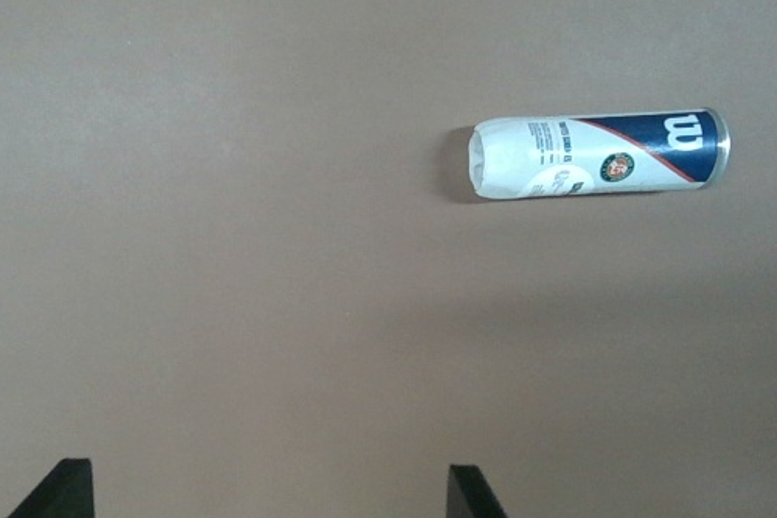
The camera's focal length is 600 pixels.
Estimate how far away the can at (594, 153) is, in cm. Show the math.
Real size ≈ 22.6 cm
Edge pixels: (470, 159), (729, 148)
Size in pixels = √((729 - 470)² + (159 - 148)²) = 259 px
Depth = focal length · real size / size in pixels = 600 · 22.6 / 259 = 52.4 cm
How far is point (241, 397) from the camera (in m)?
0.657
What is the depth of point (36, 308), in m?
0.640
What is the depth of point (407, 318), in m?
0.637
